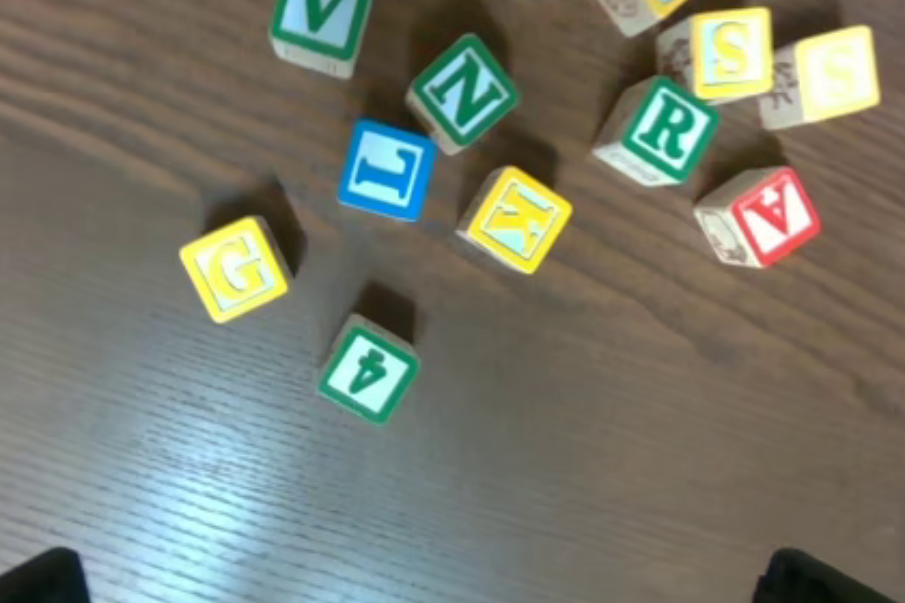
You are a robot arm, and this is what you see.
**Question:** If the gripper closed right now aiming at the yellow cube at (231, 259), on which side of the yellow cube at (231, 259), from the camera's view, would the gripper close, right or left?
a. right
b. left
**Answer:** a

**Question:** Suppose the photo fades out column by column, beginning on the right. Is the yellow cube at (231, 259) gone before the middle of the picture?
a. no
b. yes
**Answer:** a

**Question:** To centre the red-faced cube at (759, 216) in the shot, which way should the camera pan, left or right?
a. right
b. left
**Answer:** a

